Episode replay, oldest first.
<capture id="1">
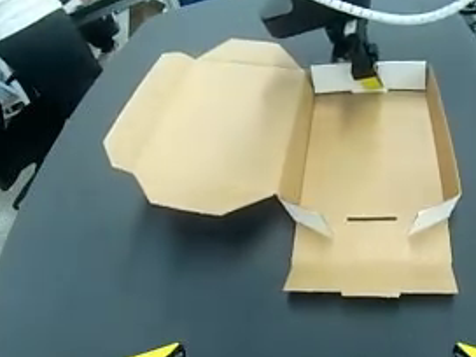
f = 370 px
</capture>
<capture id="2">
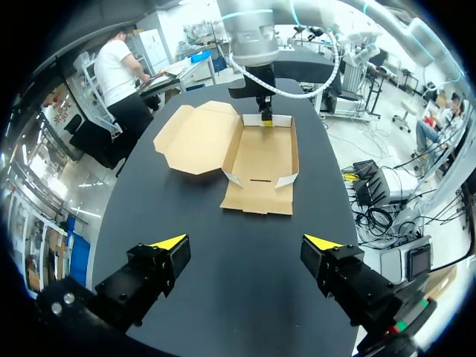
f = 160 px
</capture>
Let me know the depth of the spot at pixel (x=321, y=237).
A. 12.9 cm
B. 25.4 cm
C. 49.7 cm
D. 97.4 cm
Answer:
B. 25.4 cm
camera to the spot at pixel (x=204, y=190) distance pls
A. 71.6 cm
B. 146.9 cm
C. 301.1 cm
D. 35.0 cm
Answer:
D. 35.0 cm
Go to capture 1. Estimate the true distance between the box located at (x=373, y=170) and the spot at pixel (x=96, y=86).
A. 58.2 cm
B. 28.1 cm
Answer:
A. 58.2 cm
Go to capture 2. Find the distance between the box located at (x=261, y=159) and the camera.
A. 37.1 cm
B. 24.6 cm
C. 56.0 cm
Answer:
A. 37.1 cm
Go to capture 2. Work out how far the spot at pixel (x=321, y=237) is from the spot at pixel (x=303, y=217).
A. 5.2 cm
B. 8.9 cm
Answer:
A. 5.2 cm
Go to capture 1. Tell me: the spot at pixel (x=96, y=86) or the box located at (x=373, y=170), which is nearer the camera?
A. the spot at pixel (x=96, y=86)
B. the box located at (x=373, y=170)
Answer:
B. the box located at (x=373, y=170)
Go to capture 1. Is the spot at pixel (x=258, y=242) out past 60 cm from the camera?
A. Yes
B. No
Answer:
B. No
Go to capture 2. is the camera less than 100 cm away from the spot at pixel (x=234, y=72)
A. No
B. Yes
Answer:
A. No
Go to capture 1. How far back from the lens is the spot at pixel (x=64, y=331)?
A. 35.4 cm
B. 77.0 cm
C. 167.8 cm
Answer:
A. 35.4 cm
